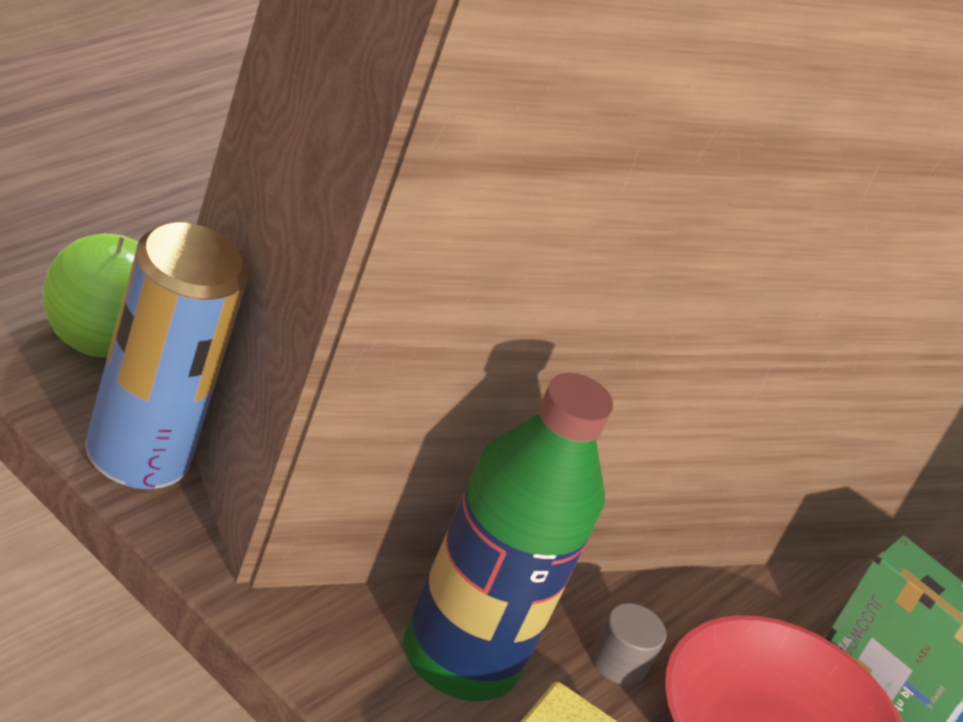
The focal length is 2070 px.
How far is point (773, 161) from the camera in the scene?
90.9 cm

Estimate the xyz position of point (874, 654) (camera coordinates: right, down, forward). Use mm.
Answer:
(200, 150, 1053)

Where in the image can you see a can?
(165,354)

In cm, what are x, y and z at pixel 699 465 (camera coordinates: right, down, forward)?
(11.0, 5.3, 104.6)

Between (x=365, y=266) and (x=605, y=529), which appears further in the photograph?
(x=605, y=529)

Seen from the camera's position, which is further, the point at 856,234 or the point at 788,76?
the point at 856,234

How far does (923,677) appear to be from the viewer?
103.8 cm

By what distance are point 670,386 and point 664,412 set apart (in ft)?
0.06

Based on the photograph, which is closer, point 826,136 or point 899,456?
point 826,136

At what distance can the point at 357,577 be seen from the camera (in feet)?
3.34

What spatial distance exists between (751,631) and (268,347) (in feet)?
0.96

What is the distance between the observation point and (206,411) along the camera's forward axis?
1013 mm

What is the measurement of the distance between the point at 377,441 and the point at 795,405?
0.730 ft

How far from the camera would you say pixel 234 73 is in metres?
1.32

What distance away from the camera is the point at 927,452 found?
110.4cm

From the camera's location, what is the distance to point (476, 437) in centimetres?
97.3

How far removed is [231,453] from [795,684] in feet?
1.01

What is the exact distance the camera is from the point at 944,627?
1019 mm

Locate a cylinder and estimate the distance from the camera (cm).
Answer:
[628,644], 100.8 cm
